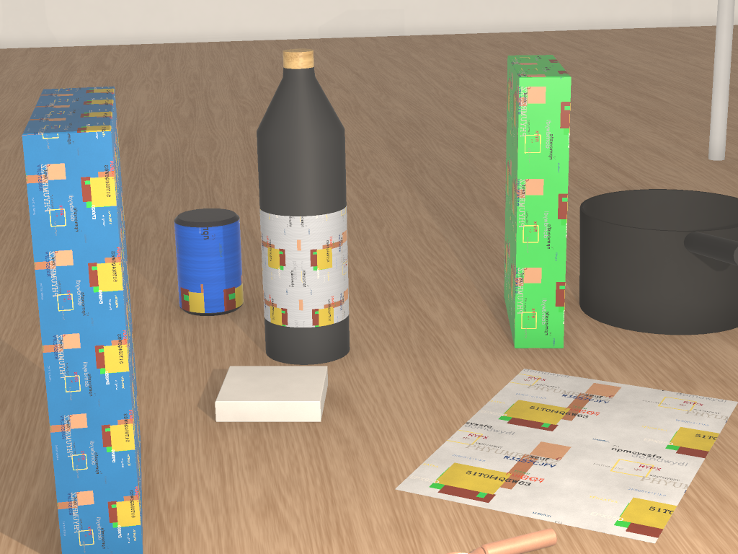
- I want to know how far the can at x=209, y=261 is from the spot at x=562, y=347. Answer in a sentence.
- A string stretched from the can at x=209, y=261 to the spot at x=562, y=347 would measure 0.40 m.
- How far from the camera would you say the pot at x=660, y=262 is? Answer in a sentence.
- The range from the camera to the pot at x=660, y=262 is 1.34 m.
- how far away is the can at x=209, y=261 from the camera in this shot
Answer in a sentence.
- The image puts the can at x=209, y=261 at a depth of 1.43 m.
